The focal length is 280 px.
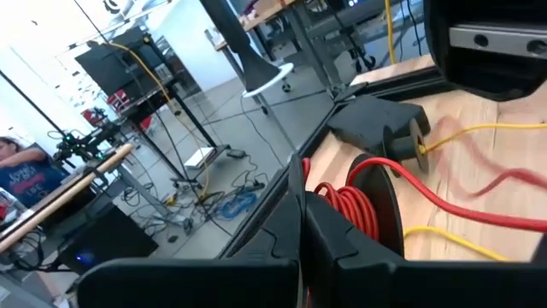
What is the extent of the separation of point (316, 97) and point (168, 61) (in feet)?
4.896

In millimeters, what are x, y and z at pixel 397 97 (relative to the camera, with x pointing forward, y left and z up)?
(490, -217, 106)

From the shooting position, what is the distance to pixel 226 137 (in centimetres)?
356.7

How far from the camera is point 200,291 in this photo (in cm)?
3.4

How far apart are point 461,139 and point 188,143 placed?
3669 millimetres

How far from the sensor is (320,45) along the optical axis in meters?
2.388

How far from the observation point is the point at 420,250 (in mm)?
260

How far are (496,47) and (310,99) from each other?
2.967m

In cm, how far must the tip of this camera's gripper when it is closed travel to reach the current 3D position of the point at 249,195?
200.3

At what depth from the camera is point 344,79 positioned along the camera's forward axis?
280.4 centimetres

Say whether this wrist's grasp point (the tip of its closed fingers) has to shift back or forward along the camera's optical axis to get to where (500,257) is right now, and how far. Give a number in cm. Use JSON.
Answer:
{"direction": "forward", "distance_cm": 10.8}

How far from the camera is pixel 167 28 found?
5.516m

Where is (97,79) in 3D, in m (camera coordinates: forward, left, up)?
(2.198, 1.426, 0.615)

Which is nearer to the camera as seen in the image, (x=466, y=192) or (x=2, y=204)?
(x=466, y=192)

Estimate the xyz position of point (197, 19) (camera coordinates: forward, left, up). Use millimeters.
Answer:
(5444, 1558, 2718)

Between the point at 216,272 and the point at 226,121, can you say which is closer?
the point at 216,272

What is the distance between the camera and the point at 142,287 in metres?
0.034

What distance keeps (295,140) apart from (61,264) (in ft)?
6.596

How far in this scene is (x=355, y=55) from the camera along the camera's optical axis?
276.8cm

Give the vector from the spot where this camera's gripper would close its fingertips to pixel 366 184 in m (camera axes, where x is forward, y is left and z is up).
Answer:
(0.016, -0.031, 0.006)

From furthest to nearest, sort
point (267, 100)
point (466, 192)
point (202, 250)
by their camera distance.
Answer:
1. point (267, 100)
2. point (202, 250)
3. point (466, 192)

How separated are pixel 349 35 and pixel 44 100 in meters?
4.060

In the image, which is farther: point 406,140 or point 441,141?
point 441,141

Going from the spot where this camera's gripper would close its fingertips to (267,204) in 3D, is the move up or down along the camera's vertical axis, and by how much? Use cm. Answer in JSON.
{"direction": "down", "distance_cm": 5.5}

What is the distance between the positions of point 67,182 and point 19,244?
0.460 m

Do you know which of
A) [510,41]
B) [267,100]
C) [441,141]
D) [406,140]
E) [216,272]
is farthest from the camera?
[267,100]

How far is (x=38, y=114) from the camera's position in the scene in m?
2.328
